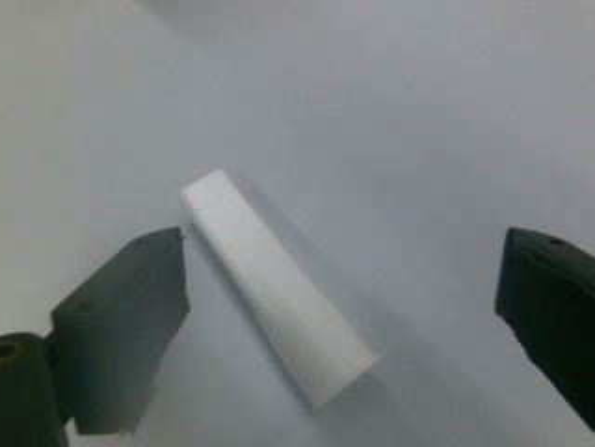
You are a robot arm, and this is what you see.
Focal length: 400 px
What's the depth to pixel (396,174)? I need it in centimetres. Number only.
17.5
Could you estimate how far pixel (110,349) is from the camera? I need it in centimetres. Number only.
6.5
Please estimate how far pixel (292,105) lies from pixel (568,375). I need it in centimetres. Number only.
15.3
